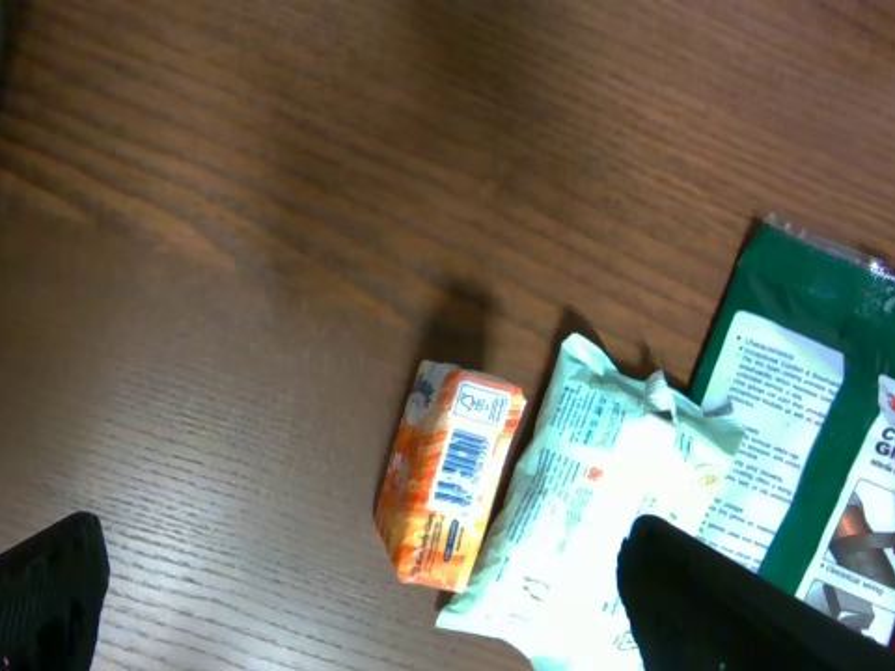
Q: Could the gripper sweep through the whole right half of the photo and hit the pale green pouch @ (625, 459)?
A: no
B: yes
A: B
Q: If the image were rotated a full 360 degrees, which side would the pale green pouch @ (625, 459) be on, right or left?
A: right
B: left
A: A
